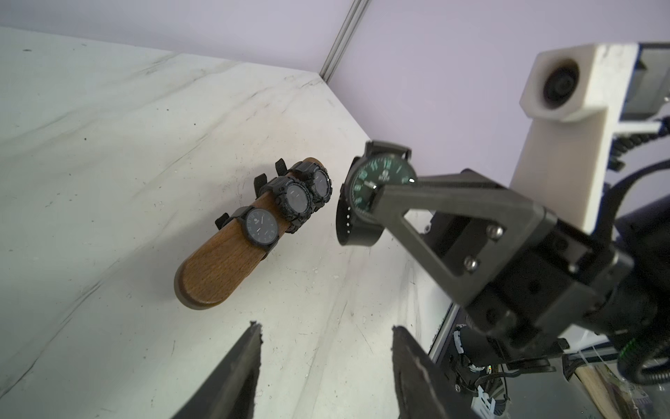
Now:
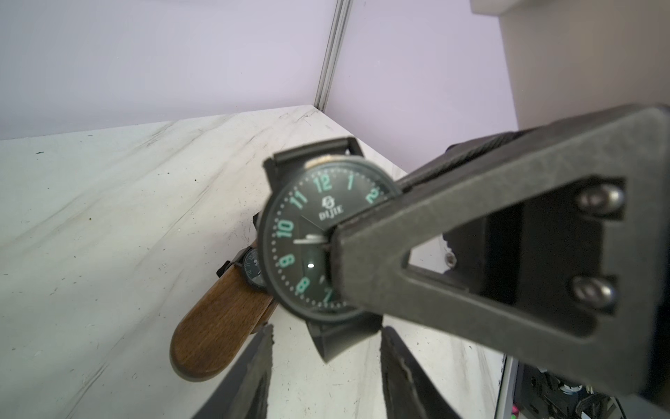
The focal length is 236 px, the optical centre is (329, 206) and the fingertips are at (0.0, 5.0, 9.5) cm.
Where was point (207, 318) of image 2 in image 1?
[210, 260]
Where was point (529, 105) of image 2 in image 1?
[524, 175]
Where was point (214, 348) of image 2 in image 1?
[214, 285]
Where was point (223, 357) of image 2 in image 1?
[221, 294]
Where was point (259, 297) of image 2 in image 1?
[255, 251]
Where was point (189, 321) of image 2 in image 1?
[196, 260]
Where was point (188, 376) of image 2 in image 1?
[191, 303]
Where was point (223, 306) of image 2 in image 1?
[225, 252]
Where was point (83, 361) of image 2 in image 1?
[80, 274]
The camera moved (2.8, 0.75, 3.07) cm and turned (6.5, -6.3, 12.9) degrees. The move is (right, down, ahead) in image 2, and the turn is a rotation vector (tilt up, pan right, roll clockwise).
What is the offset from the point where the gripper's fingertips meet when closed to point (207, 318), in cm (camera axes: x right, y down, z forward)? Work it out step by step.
Same point in image 1: (210, 260)
Lens distortion: small
Corrected for the turn = (210, 260) rotated by (-6.5, 6.3, -12.9) degrees = (255, 308)
Parallax in x = 255 - 207 = 48 px
Pixels from centre = 255 - 329 = -74 px
Depth = (focal length * move right - pixels from centre * move ahead) / parallax = (236 * 2.8 - (-74) * 3.07) / 48 = (660.8 - (-227.18)) / 48 = 887.98 / 48 = 18.5 cm
Right of the camera ~ -9.6 cm
Down from the camera ~ 8.2 cm
From the fingertips = (right, down, depth) - fingertips = (-9.6, 8.2, 18.5) - (0.0, 5.0, 9.5) = (-9.6, 3.2, 9.0) cm
Between the fingers? no
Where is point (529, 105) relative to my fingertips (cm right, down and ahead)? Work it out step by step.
Same point in image 1: (524, 175)
Lens distortion: small, but non-square pixels can throw off triangulation
Depth by eye ~ 9.9 cm
Right of the camera ~ 8.4 cm
Down from the camera ~ -4.0 cm
From the fingertips = (right, down, depth) - fingertips = (8.4, -4.0, 9.9) - (0.0, 5.0, 9.5) = (8.4, -9.0, 0.4) cm
Between the fingers? no
